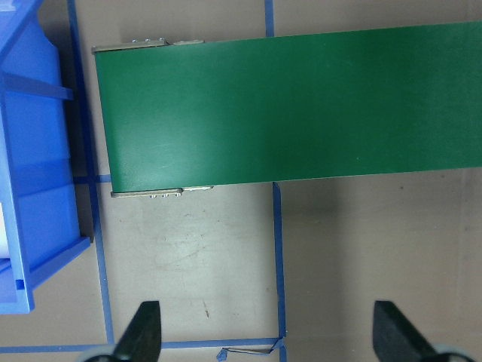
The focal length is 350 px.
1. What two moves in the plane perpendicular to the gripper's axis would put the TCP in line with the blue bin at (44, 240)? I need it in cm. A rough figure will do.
23 centimeters left; 3 centimeters down
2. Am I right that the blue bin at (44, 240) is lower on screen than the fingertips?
no
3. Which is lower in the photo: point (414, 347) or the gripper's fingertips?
point (414, 347)
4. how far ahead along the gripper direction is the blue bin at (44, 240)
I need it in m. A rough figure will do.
0.22 meters
